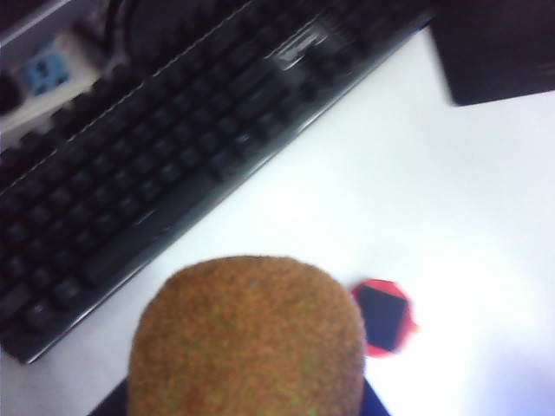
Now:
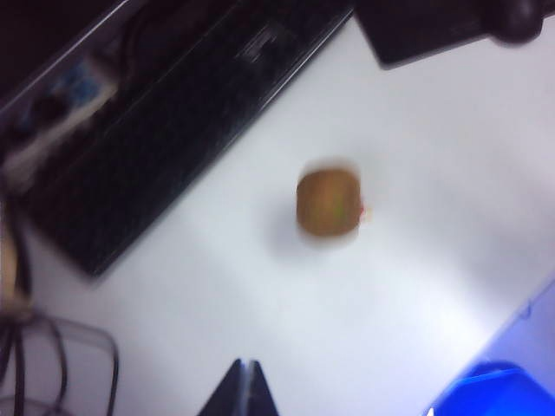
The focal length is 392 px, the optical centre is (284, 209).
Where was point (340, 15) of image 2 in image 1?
[413, 23]
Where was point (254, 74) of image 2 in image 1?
[288, 87]
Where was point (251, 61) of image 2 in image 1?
[286, 67]
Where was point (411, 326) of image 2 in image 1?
out of view
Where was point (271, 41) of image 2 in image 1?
[318, 43]
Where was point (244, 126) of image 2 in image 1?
[265, 158]
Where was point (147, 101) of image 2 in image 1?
[136, 104]
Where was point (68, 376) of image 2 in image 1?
out of view
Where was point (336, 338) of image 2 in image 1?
out of view
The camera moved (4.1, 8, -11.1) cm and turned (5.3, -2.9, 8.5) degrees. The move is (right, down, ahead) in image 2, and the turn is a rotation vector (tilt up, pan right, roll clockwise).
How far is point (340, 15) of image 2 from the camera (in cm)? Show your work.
Same point in image 1: (413, 23)
Lens distortion: small
Without the rotation = (413, 23) rotated by (-5.3, 2.9, -8.5) degrees = (404, 45)
Shift in x = 404 - 340 = 64 px
Pixels from centre = 404 - 284 = 120 px
Depth = (focal length · move right - pixels from centre · move ahead) / shift = (392 · 4.1 - 120 · (-11.1)) / 64 = (1607.2 - (-1332)) / 64 = 2939.2 / 64 = 45.9 cm
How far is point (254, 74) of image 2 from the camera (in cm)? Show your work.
Same point in image 1: (288, 87)
Lens distortion: small
Without the rotation = (288, 87) rotated by (-5.3, 2.9, -8.5) degrees = (292, 125)
Shift in y = 125 - 74 = 51 px
Pixels from centre = 125 - 209 = -84 px
Depth = (focal length · move down - pixels from centre · move ahead) / shift = (392 · 8 - (-84) · (-11.1)) / 51 = (3136 - 932.4) / 51 = 2203.6 / 51 = 43.2 cm
